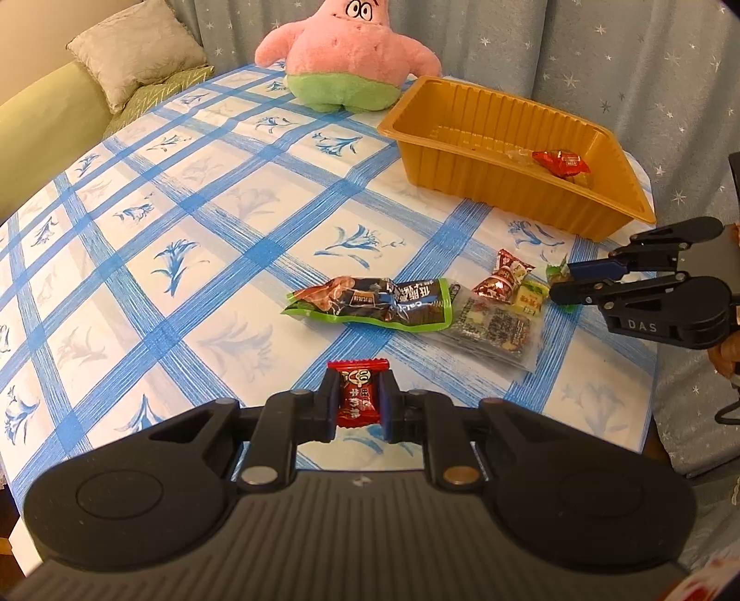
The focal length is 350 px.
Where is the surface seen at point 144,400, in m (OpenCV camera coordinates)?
(-0.154, 0.077, 0.202)

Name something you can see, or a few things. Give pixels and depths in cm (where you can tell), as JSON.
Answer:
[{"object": "pink plush star", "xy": [345, 56], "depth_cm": 34.6}, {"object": "pillow", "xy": [134, 46], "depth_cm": 77.0}, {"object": "red wrapped candy", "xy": [355, 400], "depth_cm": 14.2}, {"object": "starry curtain", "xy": [648, 70]}, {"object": "tray", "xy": [486, 190], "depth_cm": 30.1}]

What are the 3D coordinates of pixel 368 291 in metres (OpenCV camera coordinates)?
(0.005, 0.000, 0.226)

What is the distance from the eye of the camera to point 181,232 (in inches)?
11.83

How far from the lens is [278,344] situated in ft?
0.77

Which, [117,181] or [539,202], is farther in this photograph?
[117,181]

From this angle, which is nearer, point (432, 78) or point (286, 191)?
point (286, 191)

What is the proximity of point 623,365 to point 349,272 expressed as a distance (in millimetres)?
242

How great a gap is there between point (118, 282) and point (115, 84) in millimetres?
1049

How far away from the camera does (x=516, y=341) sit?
21.1cm

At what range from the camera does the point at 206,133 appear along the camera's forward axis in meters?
0.42

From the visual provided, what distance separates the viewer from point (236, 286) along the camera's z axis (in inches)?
10.36

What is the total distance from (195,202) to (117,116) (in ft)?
3.20

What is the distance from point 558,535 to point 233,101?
62.3 centimetres

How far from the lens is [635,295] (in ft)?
0.53

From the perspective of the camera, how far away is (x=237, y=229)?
0.30 metres

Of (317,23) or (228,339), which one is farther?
(317,23)

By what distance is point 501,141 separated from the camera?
40.4cm
